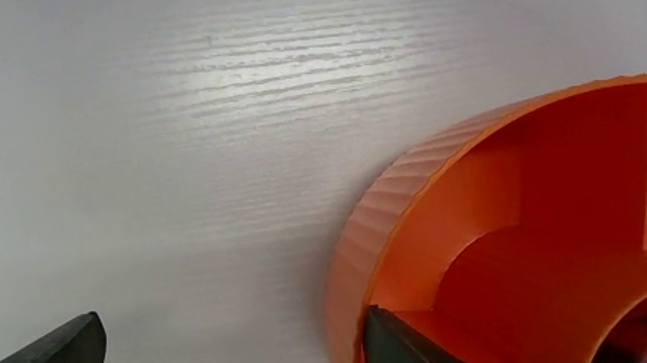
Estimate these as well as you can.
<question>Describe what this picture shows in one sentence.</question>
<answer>A close-up shows a hollow, round orange object with a ridged outer side on a pale, grained surface, with dark gripper tips at the bottom edge, one of them reaching the object's rim.</answer>
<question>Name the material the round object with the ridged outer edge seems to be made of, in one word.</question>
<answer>Plastic</answer>
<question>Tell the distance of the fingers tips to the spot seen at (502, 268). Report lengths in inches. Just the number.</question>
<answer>3.6</answer>
